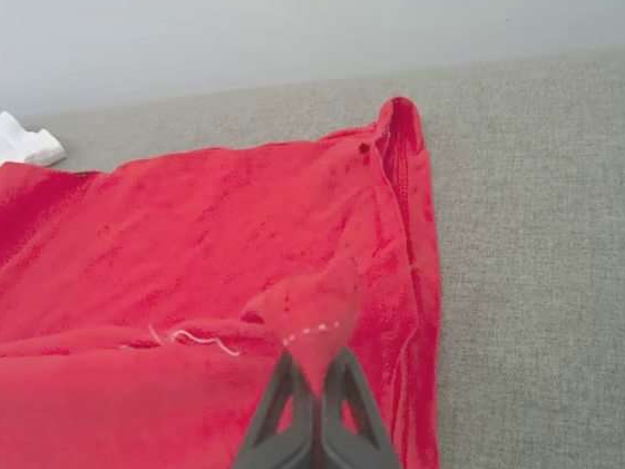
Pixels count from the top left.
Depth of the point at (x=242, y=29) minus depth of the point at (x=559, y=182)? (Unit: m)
The point at (x=242, y=29) sits 0.262 m further back.
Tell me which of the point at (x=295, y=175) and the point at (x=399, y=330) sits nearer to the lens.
Closer: the point at (x=399, y=330)
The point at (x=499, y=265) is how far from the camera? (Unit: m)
0.227 m or so.
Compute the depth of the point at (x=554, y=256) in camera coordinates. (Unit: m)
It's roughly 0.223 m from the lens.
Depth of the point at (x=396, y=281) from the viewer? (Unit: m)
Maybe 0.217 m.
